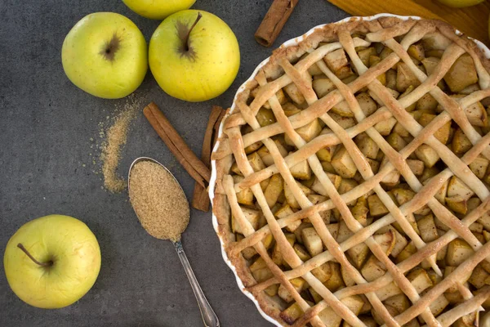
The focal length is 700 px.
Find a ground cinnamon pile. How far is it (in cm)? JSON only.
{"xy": [116, 146], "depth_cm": 55.9}
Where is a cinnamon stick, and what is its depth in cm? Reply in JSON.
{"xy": [206, 159], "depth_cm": 54.9}
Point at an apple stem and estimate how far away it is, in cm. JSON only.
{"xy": [190, 30], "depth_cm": 49.6}
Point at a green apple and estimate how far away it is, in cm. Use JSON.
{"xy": [52, 261], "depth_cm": 51.4}
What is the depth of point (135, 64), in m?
0.521
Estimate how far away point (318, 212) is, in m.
0.469
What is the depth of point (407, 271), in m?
0.466
